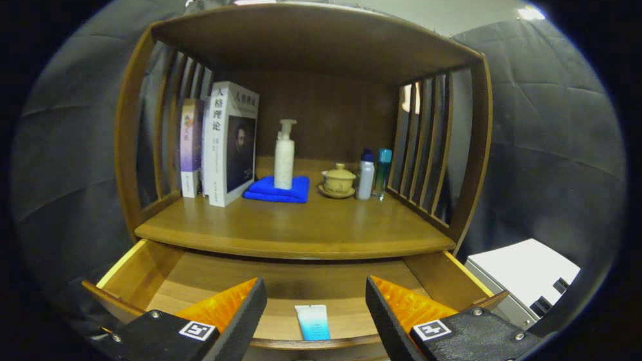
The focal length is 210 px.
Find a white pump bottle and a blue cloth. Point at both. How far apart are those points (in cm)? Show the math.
White pump bottle: at (285, 147), depth ≈ 47.3 cm
Blue cloth: at (261, 191), depth ≈ 44.8 cm
Difference in the image plane ≈ 12.3 cm
Depth difference = 47.3 - 44.8 = 2.5 cm
Distance = √(difference in the image plane² + depth difference²) = √(12.3² + 2.5²) = 12.6 cm
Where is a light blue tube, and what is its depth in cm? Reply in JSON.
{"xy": [310, 312], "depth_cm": 26.4}
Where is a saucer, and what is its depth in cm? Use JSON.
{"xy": [331, 194], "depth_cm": 49.5}
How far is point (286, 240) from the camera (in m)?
0.295
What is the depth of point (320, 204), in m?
0.459
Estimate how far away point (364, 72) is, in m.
0.461
